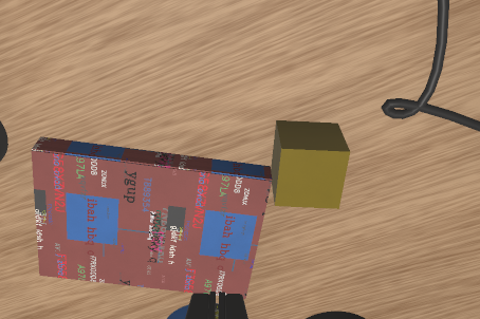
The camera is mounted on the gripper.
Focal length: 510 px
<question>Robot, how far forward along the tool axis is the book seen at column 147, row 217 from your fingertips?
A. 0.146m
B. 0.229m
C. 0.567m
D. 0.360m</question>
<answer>B.</answer>
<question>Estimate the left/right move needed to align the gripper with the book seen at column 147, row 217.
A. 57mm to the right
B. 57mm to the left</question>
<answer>B.</answer>
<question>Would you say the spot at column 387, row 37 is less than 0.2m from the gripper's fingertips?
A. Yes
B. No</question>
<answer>B.</answer>
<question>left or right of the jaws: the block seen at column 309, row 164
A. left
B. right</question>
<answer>B.</answer>
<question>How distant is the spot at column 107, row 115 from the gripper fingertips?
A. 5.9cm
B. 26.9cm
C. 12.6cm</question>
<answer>B.</answer>
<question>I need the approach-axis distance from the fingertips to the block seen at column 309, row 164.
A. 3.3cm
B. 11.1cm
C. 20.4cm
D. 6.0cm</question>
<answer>C.</answer>
